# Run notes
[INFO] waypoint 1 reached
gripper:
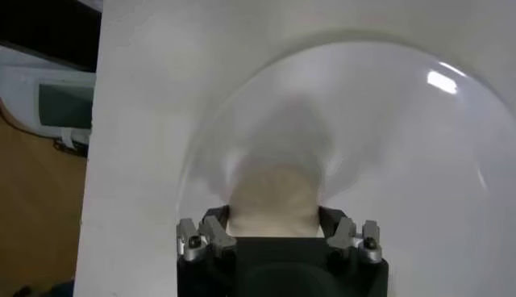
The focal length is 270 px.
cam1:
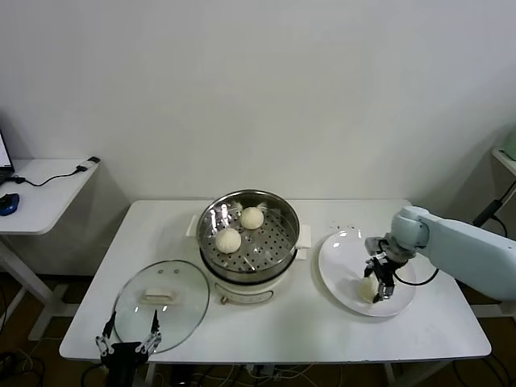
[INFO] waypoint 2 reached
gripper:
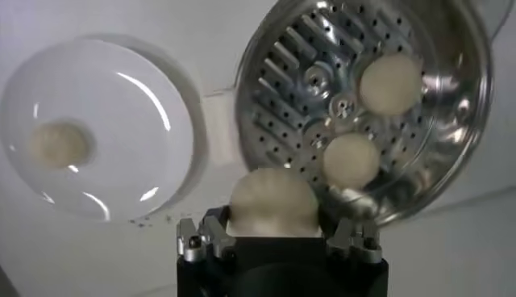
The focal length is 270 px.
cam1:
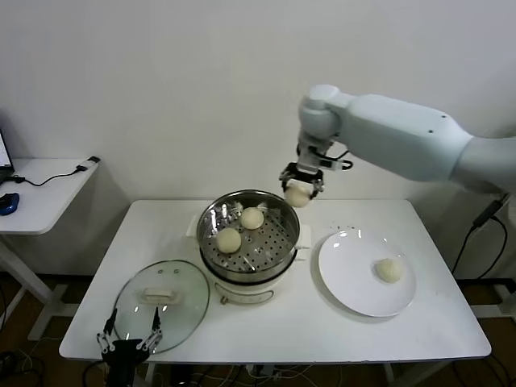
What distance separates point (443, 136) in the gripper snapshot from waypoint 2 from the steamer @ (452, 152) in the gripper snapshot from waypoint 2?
2.8 centimetres
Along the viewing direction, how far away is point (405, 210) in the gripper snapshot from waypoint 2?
33.8 centimetres
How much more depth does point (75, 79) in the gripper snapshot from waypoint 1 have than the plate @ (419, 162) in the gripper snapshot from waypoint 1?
53.6 centimetres
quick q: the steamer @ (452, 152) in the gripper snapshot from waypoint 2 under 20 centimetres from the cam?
No
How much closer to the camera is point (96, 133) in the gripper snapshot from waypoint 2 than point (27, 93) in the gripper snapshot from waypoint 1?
31.7 centimetres
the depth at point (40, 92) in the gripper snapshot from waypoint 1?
78.7 centimetres
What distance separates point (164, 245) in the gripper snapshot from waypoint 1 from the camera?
25.2 centimetres
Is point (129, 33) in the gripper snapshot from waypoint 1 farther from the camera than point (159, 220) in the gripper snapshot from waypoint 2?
No
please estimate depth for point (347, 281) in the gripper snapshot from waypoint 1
13.3 centimetres
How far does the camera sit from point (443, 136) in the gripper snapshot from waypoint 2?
35.3 centimetres
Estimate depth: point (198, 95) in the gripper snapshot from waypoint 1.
25.6 centimetres
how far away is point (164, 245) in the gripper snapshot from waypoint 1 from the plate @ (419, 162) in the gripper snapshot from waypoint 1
25.1 centimetres
